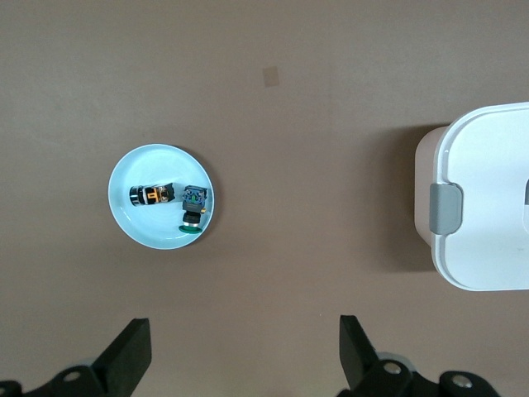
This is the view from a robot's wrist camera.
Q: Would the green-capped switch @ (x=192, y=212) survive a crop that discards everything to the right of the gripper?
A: yes
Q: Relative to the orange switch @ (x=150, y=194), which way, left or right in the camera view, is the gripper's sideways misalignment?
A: right
